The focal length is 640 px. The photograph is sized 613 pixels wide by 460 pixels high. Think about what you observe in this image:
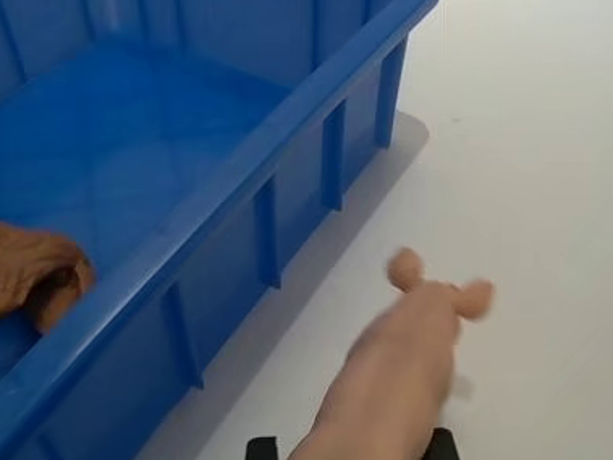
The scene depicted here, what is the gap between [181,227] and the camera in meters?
0.15

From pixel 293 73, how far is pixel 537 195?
0.12 metres

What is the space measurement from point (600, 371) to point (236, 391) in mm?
122

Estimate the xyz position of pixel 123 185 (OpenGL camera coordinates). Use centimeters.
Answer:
(-7.3, 1.7, -26.2)

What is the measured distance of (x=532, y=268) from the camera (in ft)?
0.79

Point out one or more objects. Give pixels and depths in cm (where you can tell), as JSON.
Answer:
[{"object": "pink doll", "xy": [376, 391], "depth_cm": 15.9}, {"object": "box", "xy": [303, 166]}]

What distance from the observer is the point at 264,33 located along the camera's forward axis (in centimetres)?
30.2

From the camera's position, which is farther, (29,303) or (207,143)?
(207,143)

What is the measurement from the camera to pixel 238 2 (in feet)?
0.98

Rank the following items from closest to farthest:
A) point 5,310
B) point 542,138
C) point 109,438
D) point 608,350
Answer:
point 109,438, point 5,310, point 608,350, point 542,138

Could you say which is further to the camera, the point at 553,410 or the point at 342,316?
the point at 342,316

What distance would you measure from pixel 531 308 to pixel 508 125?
0.367 feet

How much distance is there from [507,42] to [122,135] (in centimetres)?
21.6

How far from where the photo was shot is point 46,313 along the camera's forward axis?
0.660 ft

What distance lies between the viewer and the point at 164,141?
282mm

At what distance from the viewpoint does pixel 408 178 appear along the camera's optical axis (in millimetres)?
276

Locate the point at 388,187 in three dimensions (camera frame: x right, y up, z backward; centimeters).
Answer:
(3.5, 1.8, -27.1)

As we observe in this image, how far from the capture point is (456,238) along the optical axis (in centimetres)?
25.1
